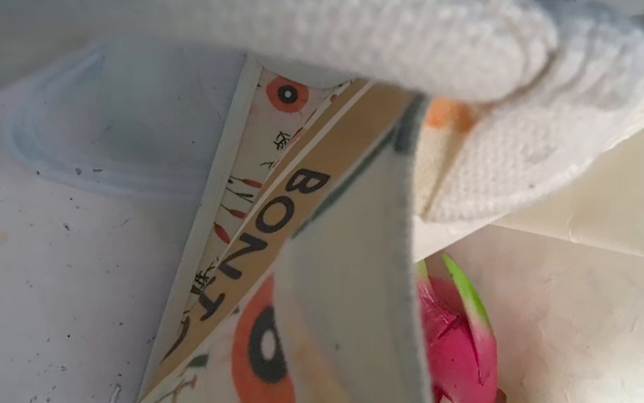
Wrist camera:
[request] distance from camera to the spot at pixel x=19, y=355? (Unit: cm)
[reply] 27.9 centimeters or so.
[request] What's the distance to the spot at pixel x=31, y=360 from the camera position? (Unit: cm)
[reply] 28.1 centimeters, roughly.
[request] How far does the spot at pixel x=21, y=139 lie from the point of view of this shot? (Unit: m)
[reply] 0.283 meters from the camera.
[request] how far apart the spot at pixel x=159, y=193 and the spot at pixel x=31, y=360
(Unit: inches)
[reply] That's roughly 4.2 inches.
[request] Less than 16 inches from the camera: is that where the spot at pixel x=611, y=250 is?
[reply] Yes.
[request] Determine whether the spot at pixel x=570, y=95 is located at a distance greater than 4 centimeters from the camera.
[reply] Yes.
